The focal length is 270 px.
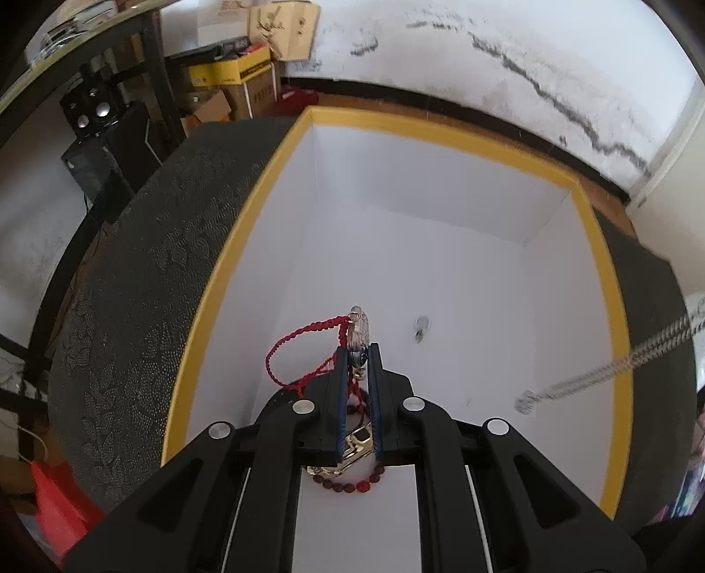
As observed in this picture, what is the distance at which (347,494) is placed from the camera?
0.495 ft

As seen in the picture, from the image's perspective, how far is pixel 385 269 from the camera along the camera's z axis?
23.4 cm

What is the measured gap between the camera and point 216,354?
0.374 feet

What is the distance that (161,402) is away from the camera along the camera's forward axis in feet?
0.554

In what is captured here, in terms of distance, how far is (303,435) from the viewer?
67 millimetres

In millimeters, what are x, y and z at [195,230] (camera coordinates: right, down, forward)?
(-166, -58, 246)

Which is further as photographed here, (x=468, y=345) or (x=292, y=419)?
(x=468, y=345)

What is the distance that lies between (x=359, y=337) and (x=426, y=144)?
16.0cm

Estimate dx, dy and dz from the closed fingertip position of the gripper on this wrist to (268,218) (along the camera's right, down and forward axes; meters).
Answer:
(-0.050, -0.075, 0.021)

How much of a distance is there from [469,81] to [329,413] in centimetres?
156.1

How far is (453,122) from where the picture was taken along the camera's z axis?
121.0 cm

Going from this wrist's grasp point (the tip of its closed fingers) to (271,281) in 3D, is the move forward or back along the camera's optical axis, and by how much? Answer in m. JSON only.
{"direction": "forward", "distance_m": 0.049}

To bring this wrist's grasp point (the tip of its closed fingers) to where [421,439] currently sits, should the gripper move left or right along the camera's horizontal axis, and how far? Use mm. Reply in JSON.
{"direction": "right", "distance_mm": 19}

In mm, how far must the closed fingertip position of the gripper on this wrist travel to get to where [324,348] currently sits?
75

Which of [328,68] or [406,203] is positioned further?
[328,68]

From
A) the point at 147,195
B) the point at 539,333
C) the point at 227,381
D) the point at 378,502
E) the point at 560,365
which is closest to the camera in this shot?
the point at 227,381

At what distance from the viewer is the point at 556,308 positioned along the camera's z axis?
0.625 ft

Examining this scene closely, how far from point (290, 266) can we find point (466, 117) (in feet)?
4.923

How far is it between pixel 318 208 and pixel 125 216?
0.863 ft

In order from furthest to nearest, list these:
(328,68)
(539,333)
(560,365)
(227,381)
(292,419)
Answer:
(328,68) > (539,333) > (560,365) > (227,381) > (292,419)

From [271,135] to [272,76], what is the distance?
1.041 meters

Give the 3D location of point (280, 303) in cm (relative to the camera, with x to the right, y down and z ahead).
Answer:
(-5.8, 1.4, 21.1)

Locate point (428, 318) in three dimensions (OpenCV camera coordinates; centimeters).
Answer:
(6.2, 2.7, 21.7)

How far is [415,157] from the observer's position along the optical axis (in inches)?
7.87

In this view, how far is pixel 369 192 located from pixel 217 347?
194mm

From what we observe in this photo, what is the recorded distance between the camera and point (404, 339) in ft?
0.682

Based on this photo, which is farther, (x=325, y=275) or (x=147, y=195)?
(x=147, y=195)
